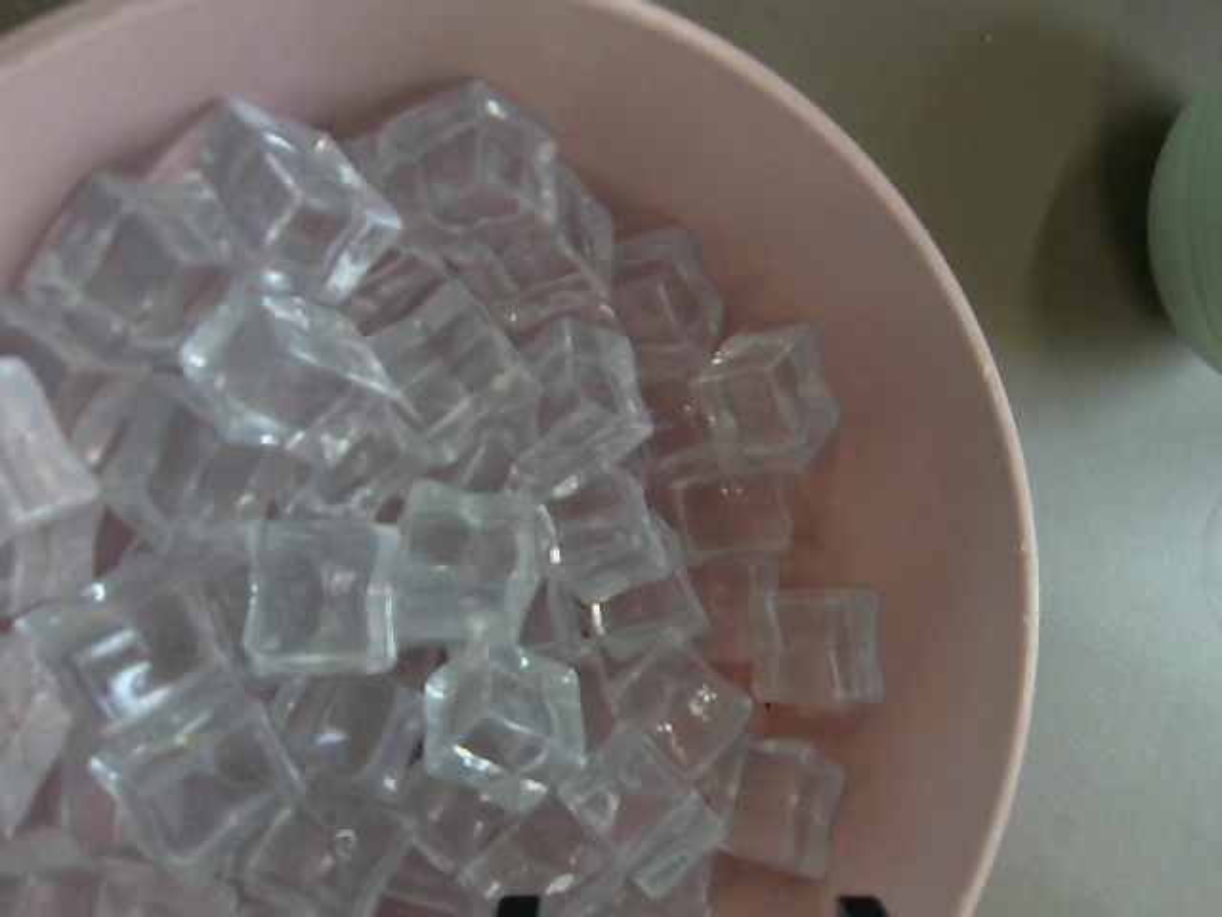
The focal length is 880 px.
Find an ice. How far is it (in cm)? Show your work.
Pixel: (816, 635)
Opposite edges: (755, 650), (877, 650)
Size in pixels = 877 - 755 = 122 px
Physical size ≈ 2.6 cm
Depth = focal length · physical size / size in pixels = 880 · 2.6 / 122 = 18.8 cm
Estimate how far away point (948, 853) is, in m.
0.169
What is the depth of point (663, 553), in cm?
18.2
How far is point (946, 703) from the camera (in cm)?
17.9
